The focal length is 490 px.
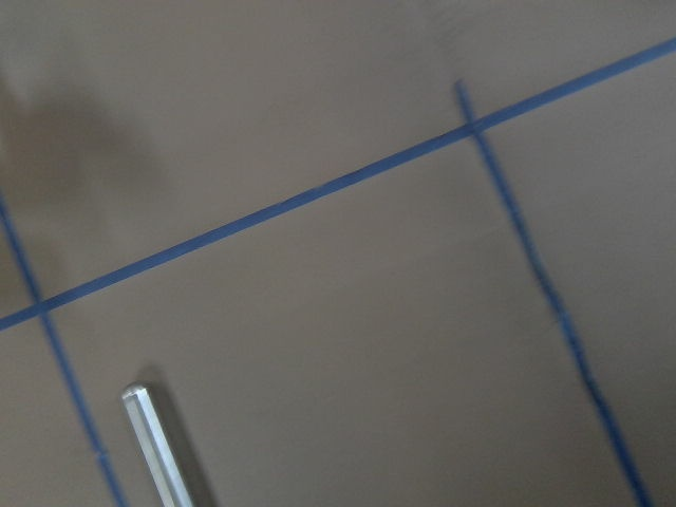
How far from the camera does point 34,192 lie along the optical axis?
1.430ft

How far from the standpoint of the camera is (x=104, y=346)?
0.433 m

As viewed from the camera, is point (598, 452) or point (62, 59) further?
point (62, 59)

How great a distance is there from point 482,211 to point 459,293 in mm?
69

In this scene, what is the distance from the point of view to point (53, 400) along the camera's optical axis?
440mm

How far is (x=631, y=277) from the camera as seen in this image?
15.04 inches

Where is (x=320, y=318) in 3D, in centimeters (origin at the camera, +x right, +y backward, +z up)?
(-1.5, -41.8, -5.3)

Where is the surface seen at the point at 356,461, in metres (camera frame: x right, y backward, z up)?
(0.015, -0.416, -0.174)

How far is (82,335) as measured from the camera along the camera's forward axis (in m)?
0.434

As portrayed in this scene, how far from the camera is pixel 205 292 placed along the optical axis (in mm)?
424

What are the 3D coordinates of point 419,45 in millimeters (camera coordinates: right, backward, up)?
(67, -406, 174)

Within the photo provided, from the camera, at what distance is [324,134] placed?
0.416m

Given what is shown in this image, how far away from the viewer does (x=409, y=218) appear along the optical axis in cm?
40.6

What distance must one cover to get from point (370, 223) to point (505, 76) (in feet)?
0.532

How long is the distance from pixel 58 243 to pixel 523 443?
429 millimetres

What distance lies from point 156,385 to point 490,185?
1.083ft

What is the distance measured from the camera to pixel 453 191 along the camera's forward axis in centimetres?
40.1

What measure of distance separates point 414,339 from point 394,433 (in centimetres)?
8.1

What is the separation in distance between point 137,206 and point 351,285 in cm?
19.9

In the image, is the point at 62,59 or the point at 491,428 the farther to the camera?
the point at 62,59

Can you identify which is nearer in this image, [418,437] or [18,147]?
[418,437]
